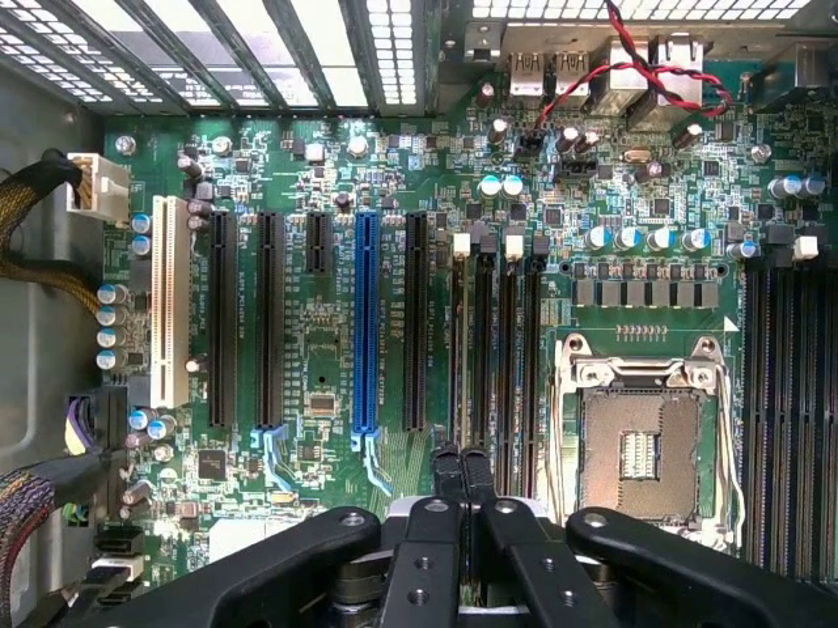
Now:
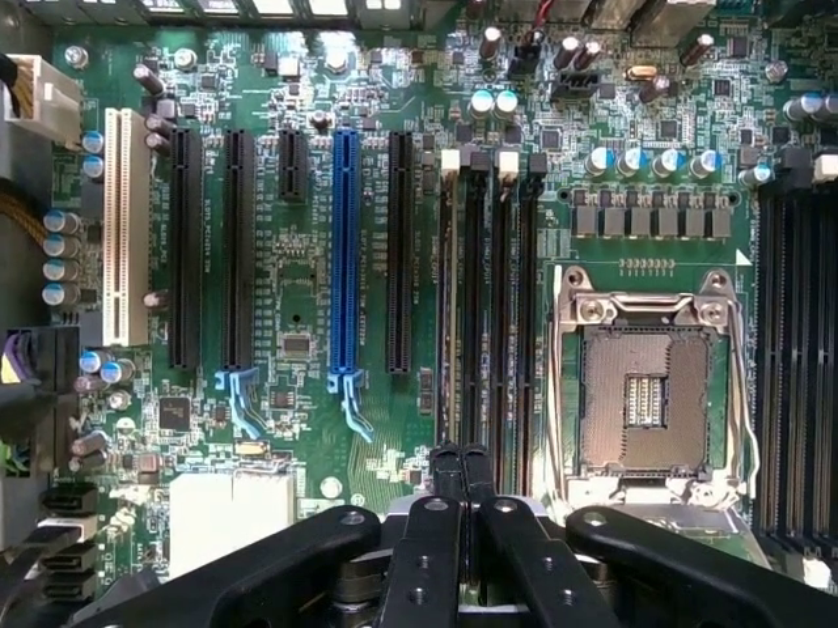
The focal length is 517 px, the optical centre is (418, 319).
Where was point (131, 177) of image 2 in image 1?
[175, 257]
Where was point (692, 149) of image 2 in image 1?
[683, 225]
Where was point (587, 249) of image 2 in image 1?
[586, 317]
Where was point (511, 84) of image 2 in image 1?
[517, 166]
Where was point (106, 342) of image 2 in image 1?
[154, 405]
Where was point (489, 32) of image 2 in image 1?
[496, 123]
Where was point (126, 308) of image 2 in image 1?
[171, 374]
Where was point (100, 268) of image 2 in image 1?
[146, 335]
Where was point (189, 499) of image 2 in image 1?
[226, 542]
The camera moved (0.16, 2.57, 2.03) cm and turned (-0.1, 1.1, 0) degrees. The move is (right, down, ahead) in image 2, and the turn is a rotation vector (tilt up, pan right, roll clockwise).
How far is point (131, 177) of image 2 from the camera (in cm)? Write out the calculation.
Match in image 1: (175, 257)
Lens distortion: small
With the camera's turn undone = (175, 257) rotated by (0.1, -1.1, 0) degrees = (163, 256)
Disparity in y = 256 - 177 = 79 px
Pixels from centre = 256 - 319 = -63 px
Depth = (focal length * move down - pixels from centre * move ahead) / disparity = (517 * 2.57 - (-63) * 2.03) / 79 = (1328.69 - (-127.89)) / 79 = 1456.58 / 79 = 18.4 cm
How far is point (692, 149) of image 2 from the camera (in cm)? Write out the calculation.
Match in image 1: (683, 225)
Lens distortion: small
With the camera's turn undone = (683, 225) rotated by (0.1, -1.1, 0) degrees = (671, 225)
Disparity in y = 225 - 149 = 76 px
Pixels from centre = 225 - 319 = -94 px
Depth = (focal length * move down - pixels from centre * move ahead) / disparity = (517 * 2.57 - (-94) * 2.03) / 76 = (1328.69 - (-190.82)) / 76 = 1519.51 / 76 = 20.0 cm
